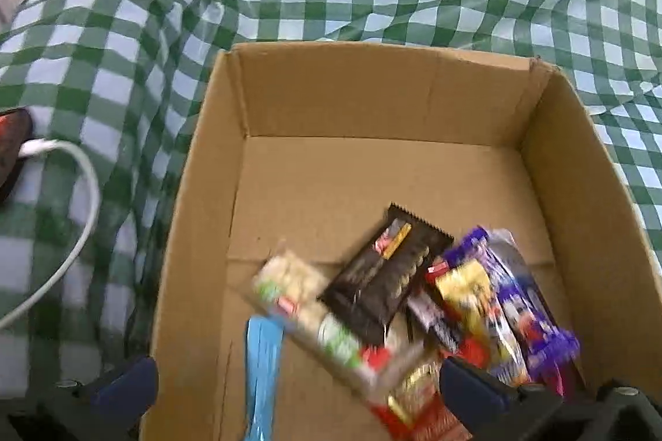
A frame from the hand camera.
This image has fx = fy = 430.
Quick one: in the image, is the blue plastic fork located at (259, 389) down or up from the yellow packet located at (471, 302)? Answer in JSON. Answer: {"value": "down"}
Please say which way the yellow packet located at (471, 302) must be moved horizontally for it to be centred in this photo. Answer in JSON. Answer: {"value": "left"}
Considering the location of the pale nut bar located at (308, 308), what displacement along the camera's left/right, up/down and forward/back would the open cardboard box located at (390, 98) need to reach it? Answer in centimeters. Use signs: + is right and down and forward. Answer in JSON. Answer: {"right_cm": -7.0, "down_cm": 16.5, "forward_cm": -6.9}
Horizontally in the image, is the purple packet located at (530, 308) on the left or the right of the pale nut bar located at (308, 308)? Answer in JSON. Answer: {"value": "right"}
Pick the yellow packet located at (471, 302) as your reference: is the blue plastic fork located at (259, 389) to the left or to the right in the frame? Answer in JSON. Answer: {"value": "left"}
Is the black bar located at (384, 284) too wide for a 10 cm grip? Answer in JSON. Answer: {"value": false}
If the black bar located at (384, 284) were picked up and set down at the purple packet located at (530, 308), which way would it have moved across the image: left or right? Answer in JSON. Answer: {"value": "right"}
